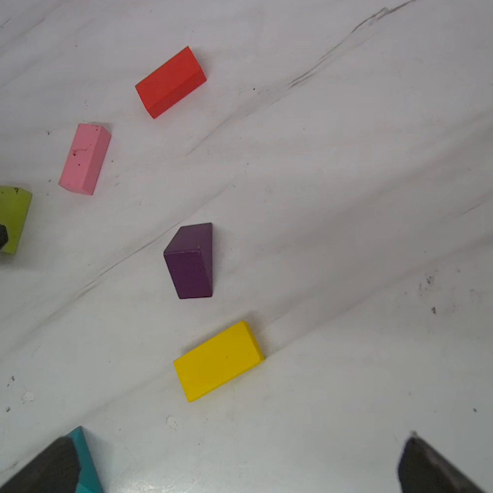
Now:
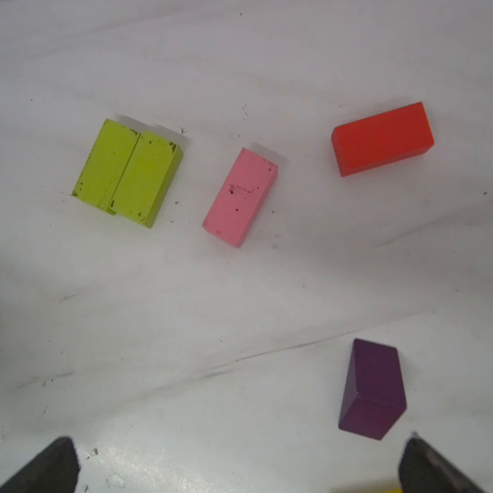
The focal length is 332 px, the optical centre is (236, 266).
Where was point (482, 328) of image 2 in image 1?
[272, 183]
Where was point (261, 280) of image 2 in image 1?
[110, 211]
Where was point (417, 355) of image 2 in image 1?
[227, 222]
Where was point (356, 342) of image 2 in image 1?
[181, 229]
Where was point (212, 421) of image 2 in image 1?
[89, 326]
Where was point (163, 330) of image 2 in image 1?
[49, 272]
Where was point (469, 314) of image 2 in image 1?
[260, 177]
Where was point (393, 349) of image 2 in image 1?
[209, 224]
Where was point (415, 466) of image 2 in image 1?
on the gripper
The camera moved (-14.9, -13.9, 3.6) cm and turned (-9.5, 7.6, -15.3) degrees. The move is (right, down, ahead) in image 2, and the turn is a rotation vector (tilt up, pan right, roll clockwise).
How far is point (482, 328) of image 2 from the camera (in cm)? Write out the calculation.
In image 1: (272, 183)
Lens distortion: small, but non-square pixels can throw off triangulation
Depth ≈ 22.1 cm
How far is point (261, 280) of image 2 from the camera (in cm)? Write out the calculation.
In image 1: (110, 211)
Lens distortion: small
Without the rotation = (110, 211) rotated by (9.5, -7.6, 15.3) degrees = (78, 106)
Parallax in x = 78 - 261 = -183 px
Pixels from centre = 78 - 236 = -158 px
Depth = (focal length × move right - pixels from centre × move ahead) / parallax = (332 × (-14.9) - (-158) × 3.6) / (-183) = (-4946.8 - (-568.8)) / (-183) = -4378 / (-183) = 23.9 cm
